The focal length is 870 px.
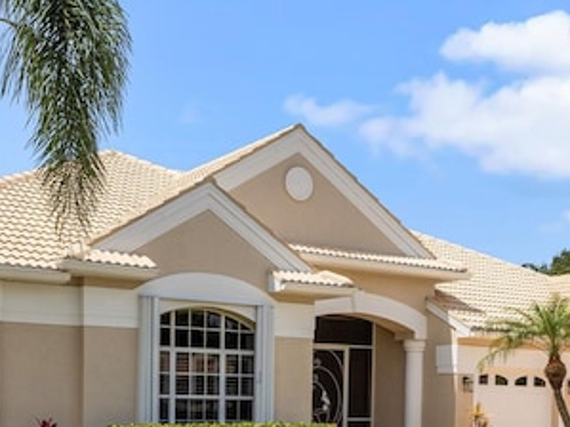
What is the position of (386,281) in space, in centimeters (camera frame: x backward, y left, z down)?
(-1883, -219, 148)

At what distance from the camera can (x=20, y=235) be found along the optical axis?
14.5m

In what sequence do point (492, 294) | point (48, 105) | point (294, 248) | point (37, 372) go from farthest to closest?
1. point (492, 294)
2. point (294, 248)
3. point (37, 372)
4. point (48, 105)

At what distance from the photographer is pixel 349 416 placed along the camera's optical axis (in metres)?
19.4

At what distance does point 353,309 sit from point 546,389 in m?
5.22

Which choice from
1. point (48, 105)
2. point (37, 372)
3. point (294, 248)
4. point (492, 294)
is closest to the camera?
point (48, 105)

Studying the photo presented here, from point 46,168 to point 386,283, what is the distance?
9689 mm

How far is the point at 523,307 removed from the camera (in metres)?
21.2

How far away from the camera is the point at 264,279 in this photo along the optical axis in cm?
1556

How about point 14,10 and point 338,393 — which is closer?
point 14,10

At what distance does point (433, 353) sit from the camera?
754 inches

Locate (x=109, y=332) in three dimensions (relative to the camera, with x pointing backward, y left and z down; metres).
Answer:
(-14.12, 2.86, 1.95)

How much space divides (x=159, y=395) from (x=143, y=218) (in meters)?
2.97

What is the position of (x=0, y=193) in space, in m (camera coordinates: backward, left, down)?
(-16.20, 5.24, -0.36)

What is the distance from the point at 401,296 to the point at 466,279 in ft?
8.24

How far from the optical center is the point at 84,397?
13.8 m

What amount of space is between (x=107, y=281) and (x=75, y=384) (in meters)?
1.76

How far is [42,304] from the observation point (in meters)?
13.9

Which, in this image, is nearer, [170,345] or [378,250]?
[170,345]

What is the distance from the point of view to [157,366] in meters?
14.4

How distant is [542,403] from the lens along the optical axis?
1963 cm

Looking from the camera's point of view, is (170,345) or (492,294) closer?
(170,345)

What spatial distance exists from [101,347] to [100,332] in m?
0.25
